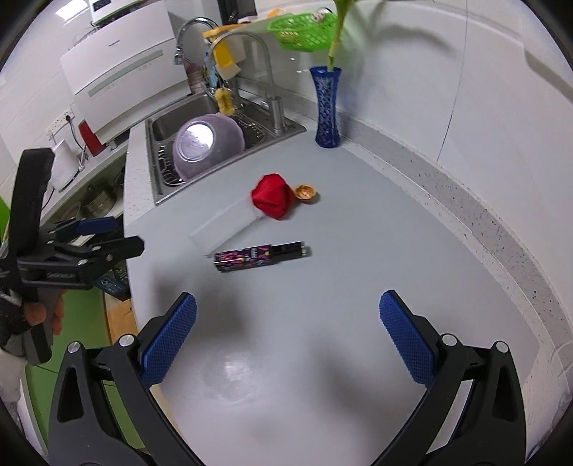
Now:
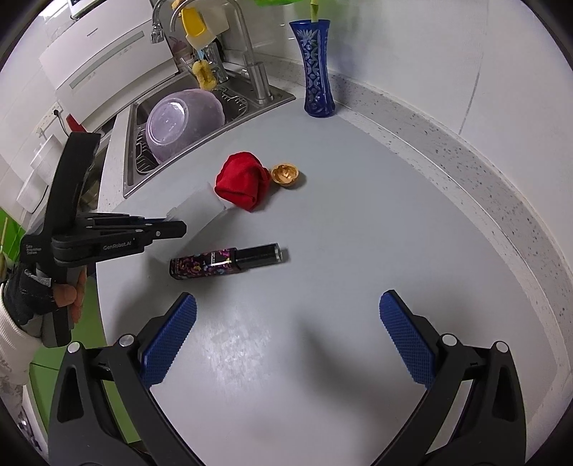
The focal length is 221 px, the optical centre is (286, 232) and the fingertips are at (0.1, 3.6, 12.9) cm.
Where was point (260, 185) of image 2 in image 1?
[287, 199]
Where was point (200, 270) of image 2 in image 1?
[242, 261]
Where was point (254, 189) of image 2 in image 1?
[283, 202]
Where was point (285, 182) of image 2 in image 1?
[305, 198]
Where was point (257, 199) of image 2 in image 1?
[285, 210]
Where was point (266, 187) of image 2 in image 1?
[291, 201]
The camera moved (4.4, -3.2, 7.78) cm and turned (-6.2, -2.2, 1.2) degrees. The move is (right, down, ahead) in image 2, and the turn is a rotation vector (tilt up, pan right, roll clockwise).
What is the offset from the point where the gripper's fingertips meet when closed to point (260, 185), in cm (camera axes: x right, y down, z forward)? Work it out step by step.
Match in image 1: (287, 199)
Lens distortion: small
Without the rotation = (287, 199) rotated by (6.2, 2.2, -1.2) degrees = (295, 174)
Parallax in x = 295 - 260 = 35 px
Pixels from centre = 295 - 286 = 9 px
Depth = (focal length * move right - pixels from centre * move ahead) / parallax = (221 * 4.4 - 9 * 7.78) / 35 = (972.4 - 70.02) / 35 = 902.38 / 35 = 25.8 cm
Right of the camera = (x - centre x) * depth / focal length = (260 - 286) * 25.8 / 221 = -3.0 cm
Down from the camera = (y - centre y) * depth / focal length = (185 - 232) * 25.8 / 221 = -5.5 cm
Offset = (right, down, depth) - fingertips = (-3.0, -5.5, 25.8) - (0.1, 3.6, 12.9) = (-3.1, -9.1, 12.9) cm
Between the fingers? no
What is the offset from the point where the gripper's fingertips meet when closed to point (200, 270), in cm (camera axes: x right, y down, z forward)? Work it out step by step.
Match in image 1: (242, 261)
Lens distortion: too large to triangulate
Depth by eye ≈ 21.8 cm
Right of the camera ≈ -9.1 cm
Down from the camera ≈ 4.1 cm
Offset = (right, down, depth) - fingertips = (-9.1, 4.1, 21.8) - (0.1, 3.6, 12.9) = (-9.2, 0.5, 8.9) cm
Between the fingers? no
